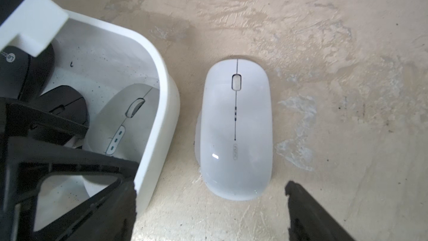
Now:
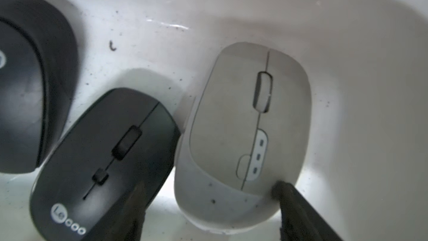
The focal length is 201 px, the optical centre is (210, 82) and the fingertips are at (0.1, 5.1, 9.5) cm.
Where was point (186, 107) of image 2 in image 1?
[99, 103]
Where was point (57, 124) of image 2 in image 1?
[28, 98]
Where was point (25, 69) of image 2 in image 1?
[21, 63]
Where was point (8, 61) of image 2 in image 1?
[15, 59]
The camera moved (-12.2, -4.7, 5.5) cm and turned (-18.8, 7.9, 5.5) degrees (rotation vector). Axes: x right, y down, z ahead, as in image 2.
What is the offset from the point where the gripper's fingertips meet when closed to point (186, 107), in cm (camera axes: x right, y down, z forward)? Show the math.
Same point in image 1: (99, 103)
Lens distortion: small
Corrected for the turn = (99, 103) rotated by (18.8, -7.9, -5.5) degrees = (57, 48)
Parallax in x = 57 - 186 = -129 px
Pixels from centre = 57 - 210 = -153 px
Depth = (focal length * move right - pixels from centre * move ahead) / parallax = (201 * (-12.2) - (-153) * 5.5) / (-129) = (-2452.2 - (-841.5)) / (-129) = -1610.7 / (-129) = 12.5 cm
Right of the camera = (x - centre x) * depth / focal length = (186 - 210) * 12.5 / 201 = -1.5 cm
Down from the camera = (y - centre y) * depth / focal length = (107 - 82) * 12.5 / 201 = 1.6 cm
From the fingertips = (right, down, depth) - fingertips = (-1.5, 1.6, 12.5) - (0.1, 5.1, 9.5) = (-1.6, -3.5, 3.0) cm
Between the fingers? no
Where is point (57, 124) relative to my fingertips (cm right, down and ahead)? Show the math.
Same point in image 1: (28, 98)
Lens distortion: small
Corrected for the turn = (28, 98) rotated by (18.8, -7.9, -5.5) degrees = (-34, 51)
Parallax in x = -34 - 57 = -91 px
Pixels from centre = -34 - 210 = -244 px
Depth = (focal length * move right - pixels from centre * move ahead) / parallax = (201 * (-12.2) - (-244) * 5.5) / (-91) = (-2452.2 - (-1342)) / (-91) = -1110.2 / (-91) = 12.2 cm
Right of the camera = (x - centre x) * depth / focal length = (57 - 210) * 12.2 / 201 = -9.3 cm
Down from the camera = (y - centre y) * depth / focal length = (124 - 82) * 12.2 / 201 = 2.5 cm
From the fingertips = (right, down, depth) - fingertips = (-9.3, 2.5, 12.2) - (0.1, 5.1, 9.5) = (-9.4, -2.6, 2.7) cm
Between the fingers? no
